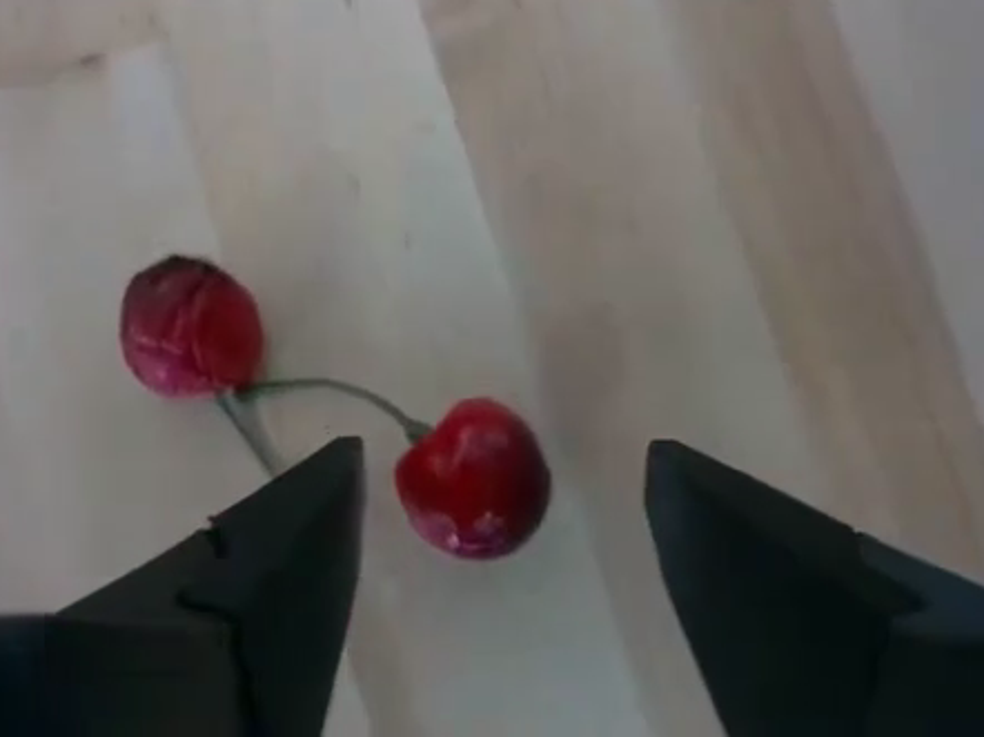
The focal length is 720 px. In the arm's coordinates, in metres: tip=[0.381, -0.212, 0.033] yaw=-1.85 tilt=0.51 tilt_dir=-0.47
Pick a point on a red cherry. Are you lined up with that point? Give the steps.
Red cherry: pixel (192, 328)
Going straight down, the gripper lands at: (509, 469)
Offset right in the image ≈ -0.049 m
Offset up in the image ≈ 0.021 m
Image right, in the arm's axes = (cos(yaw), sin(yaw)) = (cos(-1.85), sin(-1.85)) = (-0.276, -0.961)
Image up, in the arm's axes = (-sin(yaw), cos(yaw)) = (0.961, -0.276)
Move = offset right × image right + offset up × image up = -0.049 × (-0.276, -0.961) + 0.021 × (0.961, -0.276) = (0.034, 0.041) m
Goal = tip + move = (0.381, -0.212) + (0.034, 0.041) = (0.415, -0.171) m
Distance to move = √(0.034² + 0.041²) = 0.053 m
Lined up (within 0.02 m)? 0.053 ≥ 0.02, so no
